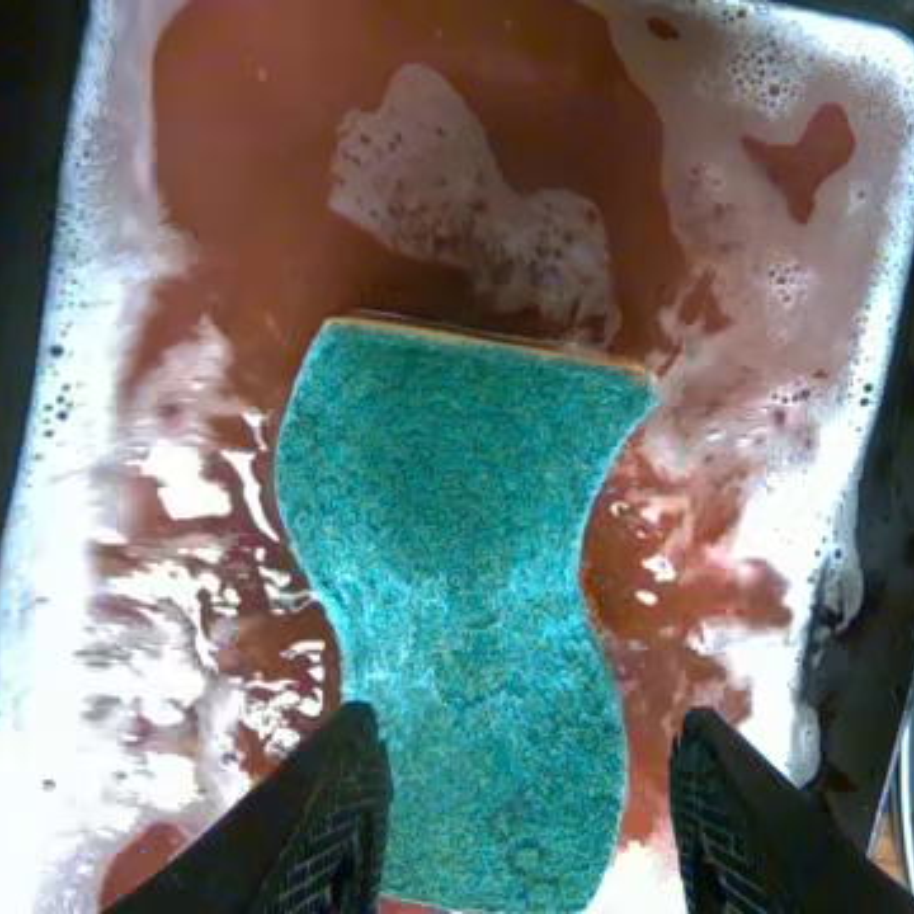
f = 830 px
For the fingers to point straight at the green sponge, how much horizontal and vertical travel is needed? left 1.4 cm; up 0.8 cm
Still short of the green sponge after the jaws advance 12 cm straight ahead? no
